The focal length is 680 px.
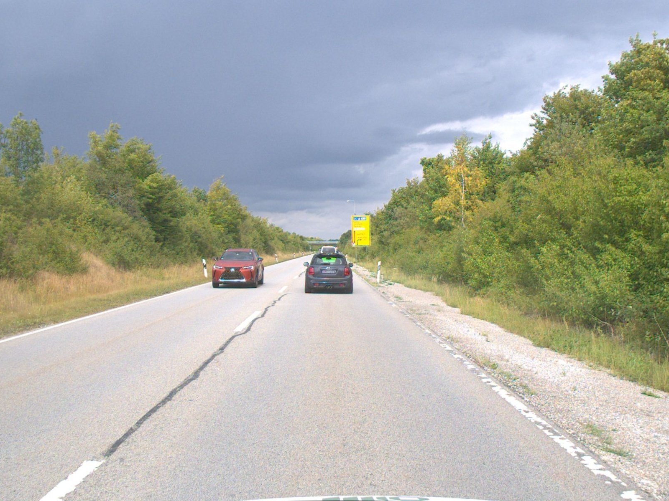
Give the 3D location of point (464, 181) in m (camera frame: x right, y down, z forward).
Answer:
(7.12, -3.59, 36.86)

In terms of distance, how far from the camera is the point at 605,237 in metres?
15.7

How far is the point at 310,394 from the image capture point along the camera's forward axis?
7085mm

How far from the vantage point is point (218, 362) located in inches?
353

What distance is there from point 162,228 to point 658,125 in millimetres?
32587

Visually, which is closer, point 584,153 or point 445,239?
point 584,153

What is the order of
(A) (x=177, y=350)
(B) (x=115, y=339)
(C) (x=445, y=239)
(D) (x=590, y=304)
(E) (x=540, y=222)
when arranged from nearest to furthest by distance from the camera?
(A) (x=177, y=350), (B) (x=115, y=339), (D) (x=590, y=304), (E) (x=540, y=222), (C) (x=445, y=239)

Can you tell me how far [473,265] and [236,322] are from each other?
12.8 m

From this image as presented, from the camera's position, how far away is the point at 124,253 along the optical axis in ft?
105

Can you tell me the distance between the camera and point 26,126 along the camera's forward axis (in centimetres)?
2827

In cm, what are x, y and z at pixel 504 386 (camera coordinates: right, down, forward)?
(190, 145, 754)

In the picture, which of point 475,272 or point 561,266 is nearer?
point 561,266

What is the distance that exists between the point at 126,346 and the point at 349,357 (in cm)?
350

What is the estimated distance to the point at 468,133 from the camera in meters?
37.0

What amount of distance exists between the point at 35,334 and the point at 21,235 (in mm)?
14572

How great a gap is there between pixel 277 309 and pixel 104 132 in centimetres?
2644

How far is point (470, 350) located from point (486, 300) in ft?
35.7

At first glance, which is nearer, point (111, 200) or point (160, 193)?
point (111, 200)

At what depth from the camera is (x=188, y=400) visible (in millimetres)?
6839

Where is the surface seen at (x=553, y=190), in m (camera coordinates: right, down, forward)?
(5.96, -1.57, 18.30)

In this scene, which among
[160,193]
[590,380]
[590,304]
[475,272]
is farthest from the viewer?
[160,193]

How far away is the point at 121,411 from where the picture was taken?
6.29 meters

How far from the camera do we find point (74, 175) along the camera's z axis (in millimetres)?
35232
